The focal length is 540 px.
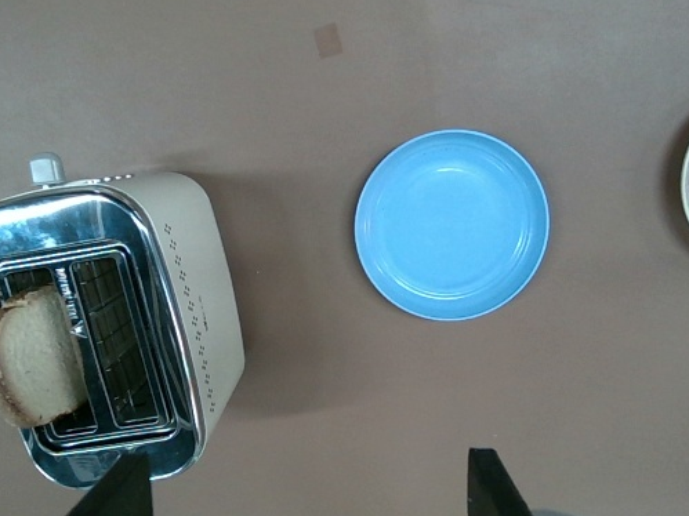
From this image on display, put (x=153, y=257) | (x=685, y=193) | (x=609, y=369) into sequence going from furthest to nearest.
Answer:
(x=609, y=369) → (x=685, y=193) → (x=153, y=257)

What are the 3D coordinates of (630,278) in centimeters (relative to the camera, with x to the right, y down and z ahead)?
(31.1, 2.2, 57.8)

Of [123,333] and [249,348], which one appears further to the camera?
[249,348]

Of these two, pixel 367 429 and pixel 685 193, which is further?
pixel 367 429

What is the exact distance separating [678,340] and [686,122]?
0.238 meters

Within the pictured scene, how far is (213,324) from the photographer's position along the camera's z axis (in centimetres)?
48.8

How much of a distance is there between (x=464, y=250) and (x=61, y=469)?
1.397ft

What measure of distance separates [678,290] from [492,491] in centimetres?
56.4

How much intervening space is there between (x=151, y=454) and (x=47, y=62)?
0.405 metres

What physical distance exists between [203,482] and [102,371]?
0.289 m

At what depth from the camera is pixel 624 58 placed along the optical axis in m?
0.530

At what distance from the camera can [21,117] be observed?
55.8 cm

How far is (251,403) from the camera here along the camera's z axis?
24.51 inches

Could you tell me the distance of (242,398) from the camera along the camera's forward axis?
62.1 cm

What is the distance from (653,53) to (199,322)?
50.9cm

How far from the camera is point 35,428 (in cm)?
43.0

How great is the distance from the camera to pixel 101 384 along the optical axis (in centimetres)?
42.4

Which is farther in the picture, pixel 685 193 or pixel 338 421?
pixel 338 421

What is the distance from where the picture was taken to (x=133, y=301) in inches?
16.06

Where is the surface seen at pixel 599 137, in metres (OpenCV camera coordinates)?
(0.263, -0.125, 0.547)

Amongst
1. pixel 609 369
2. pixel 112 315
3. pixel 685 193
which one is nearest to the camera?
pixel 112 315

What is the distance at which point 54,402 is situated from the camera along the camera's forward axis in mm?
411

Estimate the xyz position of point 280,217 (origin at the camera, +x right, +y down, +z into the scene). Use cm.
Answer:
(-6.8, -4.4, 57.3)
